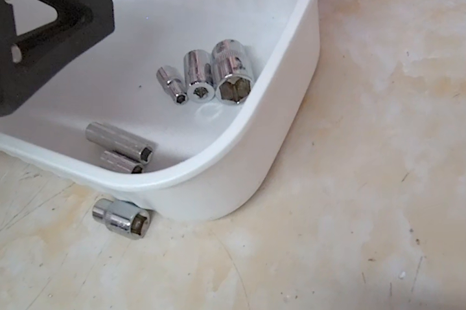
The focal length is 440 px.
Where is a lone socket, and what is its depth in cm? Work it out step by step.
Position in the image: (121, 217)
Edges: (93, 208), (147, 226)
Apparent size = √((147 - 93)² + (226 - 208)²) = 57 px
True size ≈ 3.3 cm
Depth = focal length · true size / apparent size = 440 · 3.3 / 57 = 25.5 cm
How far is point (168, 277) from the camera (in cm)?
23.1
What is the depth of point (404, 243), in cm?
20.7
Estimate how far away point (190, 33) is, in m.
0.299
